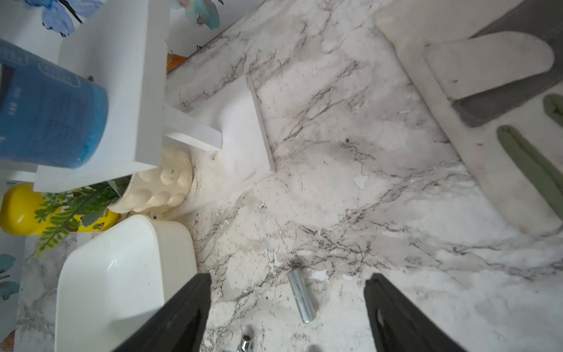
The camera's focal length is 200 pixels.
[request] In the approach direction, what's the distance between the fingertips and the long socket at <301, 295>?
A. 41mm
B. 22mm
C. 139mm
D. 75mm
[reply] D.
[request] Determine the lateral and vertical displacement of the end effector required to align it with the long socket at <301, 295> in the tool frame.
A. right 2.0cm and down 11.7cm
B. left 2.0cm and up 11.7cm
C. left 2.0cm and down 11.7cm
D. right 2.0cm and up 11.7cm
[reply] A.
